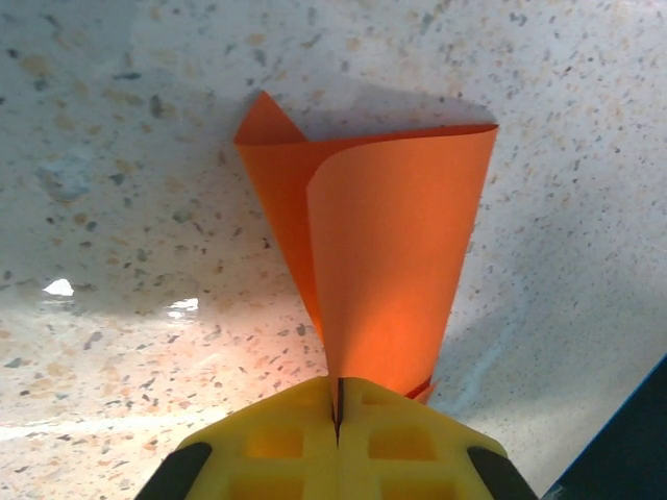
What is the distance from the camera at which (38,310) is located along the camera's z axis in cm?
7.8

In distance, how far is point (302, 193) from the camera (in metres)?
0.086

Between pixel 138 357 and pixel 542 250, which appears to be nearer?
pixel 138 357

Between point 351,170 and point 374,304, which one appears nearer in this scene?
point 351,170

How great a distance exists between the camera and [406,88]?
3.83 inches

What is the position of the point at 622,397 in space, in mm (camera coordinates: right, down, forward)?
(361, 185, 500)

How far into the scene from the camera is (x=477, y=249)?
0.150 metres

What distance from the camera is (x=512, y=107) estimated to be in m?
0.121

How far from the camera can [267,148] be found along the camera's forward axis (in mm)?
84

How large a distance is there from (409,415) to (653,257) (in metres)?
0.289

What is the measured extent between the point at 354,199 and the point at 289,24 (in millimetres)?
38

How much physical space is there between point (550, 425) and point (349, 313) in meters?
0.351

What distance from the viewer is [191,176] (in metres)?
0.081

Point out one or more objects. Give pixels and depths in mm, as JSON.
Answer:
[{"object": "paper", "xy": [401, 229], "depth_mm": 108}]

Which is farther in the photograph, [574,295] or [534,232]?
[574,295]

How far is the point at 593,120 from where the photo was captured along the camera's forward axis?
0.484 ft

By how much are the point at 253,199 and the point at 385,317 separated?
5.6 centimetres

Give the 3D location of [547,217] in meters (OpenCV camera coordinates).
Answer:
(0.088, -0.013, 0.166)
